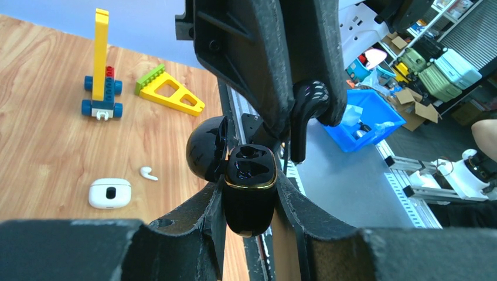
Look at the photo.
What distance separates the white earbud at pixel column 145, row 170 from the camera (inches)?
=> 16.4 in
Estimate the left/right move needed to align the gripper with the white earbud at pixel column 145, row 170. [inches]
=> 6.9 in to the left
